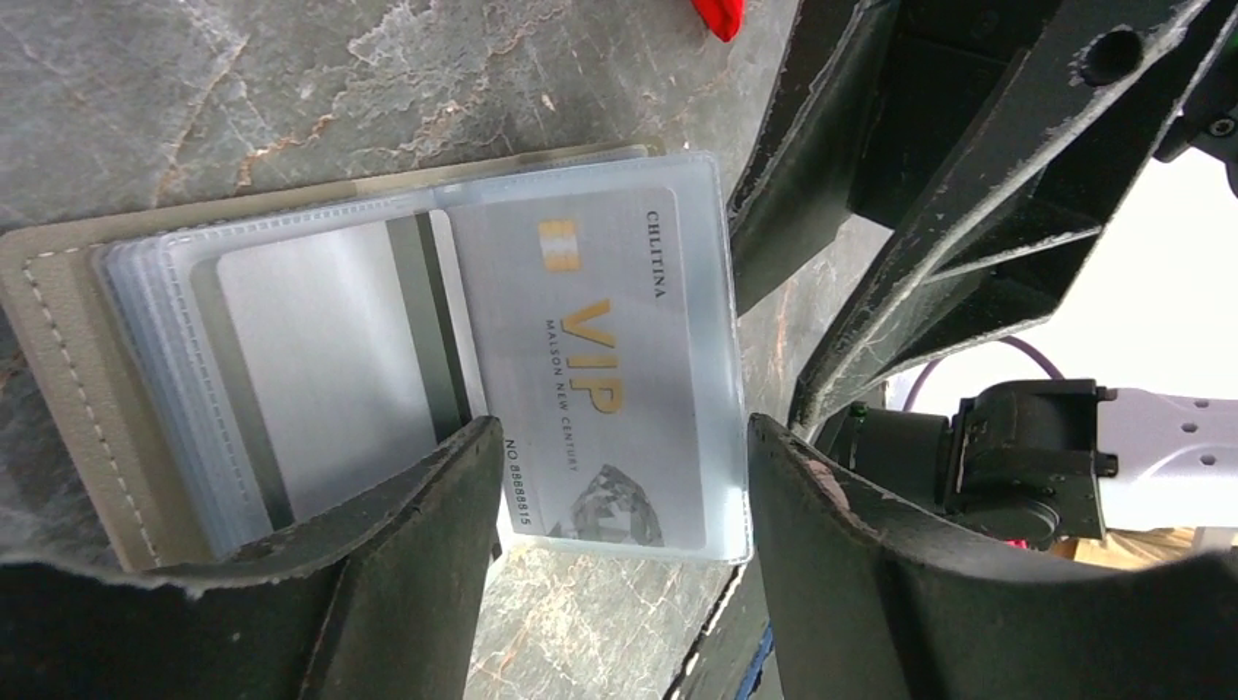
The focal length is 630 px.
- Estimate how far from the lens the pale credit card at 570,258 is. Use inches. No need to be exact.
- Roughly 5 inches.
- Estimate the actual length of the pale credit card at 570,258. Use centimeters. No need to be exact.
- Roughly 8 centimeters.
